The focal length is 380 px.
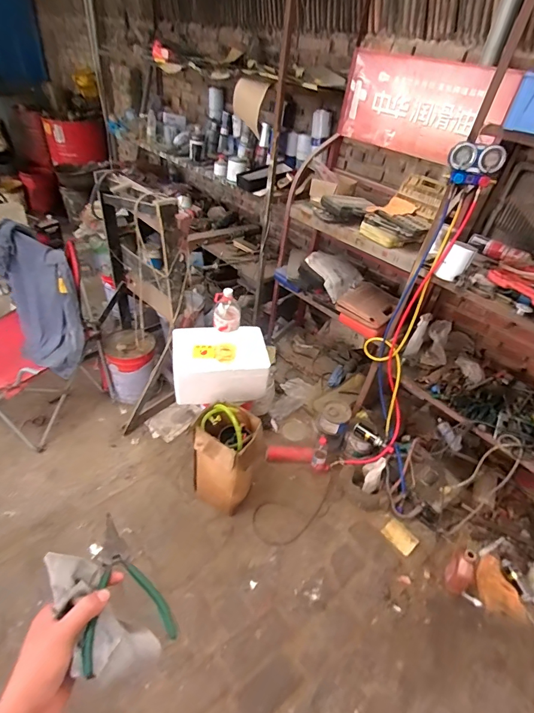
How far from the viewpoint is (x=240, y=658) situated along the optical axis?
1.281 meters

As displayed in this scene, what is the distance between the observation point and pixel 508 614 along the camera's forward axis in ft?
4.631

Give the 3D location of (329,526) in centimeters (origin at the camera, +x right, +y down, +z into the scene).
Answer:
(27.0, 73.2, 162.6)

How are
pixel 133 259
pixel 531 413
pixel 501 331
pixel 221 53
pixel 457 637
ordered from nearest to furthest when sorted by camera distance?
1. pixel 457 637
2. pixel 531 413
3. pixel 501 331
4. pixel 133 259
5. pixel 221 53

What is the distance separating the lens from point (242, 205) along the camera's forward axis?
2.699 m

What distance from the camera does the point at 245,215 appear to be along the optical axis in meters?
2.733

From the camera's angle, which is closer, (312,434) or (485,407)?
(485,407)

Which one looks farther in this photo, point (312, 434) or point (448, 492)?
point (312, 434)

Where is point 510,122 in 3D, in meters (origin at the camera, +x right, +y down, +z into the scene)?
(0.688, -0.659, 1.063)

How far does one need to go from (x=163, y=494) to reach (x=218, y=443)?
1.600 ft

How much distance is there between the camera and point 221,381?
63.14 inches

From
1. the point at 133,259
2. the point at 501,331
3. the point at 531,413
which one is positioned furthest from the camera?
the point at 133,259

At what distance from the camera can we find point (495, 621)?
4.606 feet

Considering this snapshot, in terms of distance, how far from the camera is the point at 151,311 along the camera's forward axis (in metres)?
2.385

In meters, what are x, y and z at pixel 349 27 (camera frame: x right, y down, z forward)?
(0.374, -1.483, 1.702)

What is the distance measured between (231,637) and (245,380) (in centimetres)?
93.2

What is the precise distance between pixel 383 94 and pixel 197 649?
88.80 inches

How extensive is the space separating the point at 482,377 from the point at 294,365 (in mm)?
1052

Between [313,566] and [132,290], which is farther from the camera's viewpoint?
[132,290]

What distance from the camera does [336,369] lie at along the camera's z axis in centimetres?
226.7

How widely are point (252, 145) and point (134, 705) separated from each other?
2521mm

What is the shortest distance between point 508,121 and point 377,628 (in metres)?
1.712

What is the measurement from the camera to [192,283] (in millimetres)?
2870
